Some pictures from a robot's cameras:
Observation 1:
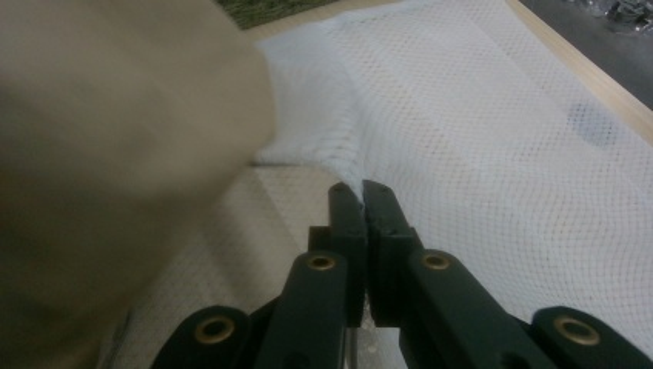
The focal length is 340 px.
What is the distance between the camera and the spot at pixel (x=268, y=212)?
approximately 22.0 cm
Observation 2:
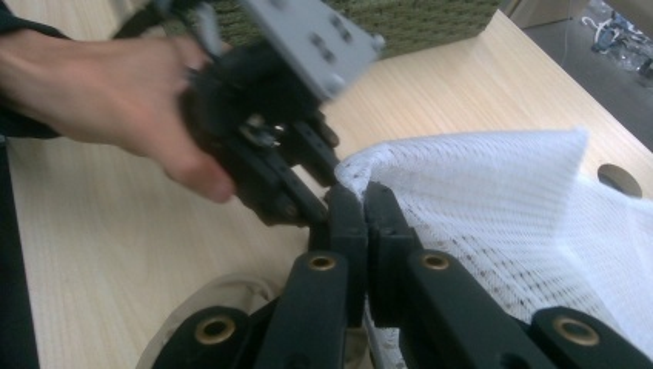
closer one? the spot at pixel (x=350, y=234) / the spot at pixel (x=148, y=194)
the spot at pixel (x=350, y=234)
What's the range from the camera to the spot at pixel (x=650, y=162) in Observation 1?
approximately 29.1 cm
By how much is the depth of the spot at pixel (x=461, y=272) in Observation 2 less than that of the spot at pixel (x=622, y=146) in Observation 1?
22.9 cm
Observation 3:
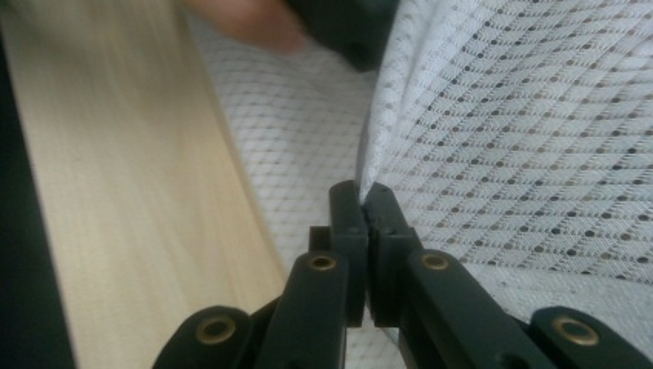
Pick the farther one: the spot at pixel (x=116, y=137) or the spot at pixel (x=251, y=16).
the spot at pixel (x=116, y=137)
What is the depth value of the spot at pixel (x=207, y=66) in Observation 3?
approximately 19.0 cm
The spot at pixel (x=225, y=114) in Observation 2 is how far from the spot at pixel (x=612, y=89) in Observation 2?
approximately 177.4 cm
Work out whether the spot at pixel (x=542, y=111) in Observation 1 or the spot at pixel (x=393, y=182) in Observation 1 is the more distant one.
the spot at pixel (x=542, y=111) in Observation 1
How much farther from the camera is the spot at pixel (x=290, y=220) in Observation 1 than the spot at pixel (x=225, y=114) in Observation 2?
7.2 cm
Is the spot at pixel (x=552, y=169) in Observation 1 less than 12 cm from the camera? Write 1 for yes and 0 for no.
0
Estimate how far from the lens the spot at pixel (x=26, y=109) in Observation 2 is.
approximately 16.6 cm
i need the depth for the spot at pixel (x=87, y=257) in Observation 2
approximately 23.1 cm
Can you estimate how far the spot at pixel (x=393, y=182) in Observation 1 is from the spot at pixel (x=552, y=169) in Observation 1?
approximately 14.0 cm
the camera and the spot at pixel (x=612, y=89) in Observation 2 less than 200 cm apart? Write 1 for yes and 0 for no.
1
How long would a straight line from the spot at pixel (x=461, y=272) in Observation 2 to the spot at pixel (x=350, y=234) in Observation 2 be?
approximately 2.6 cm
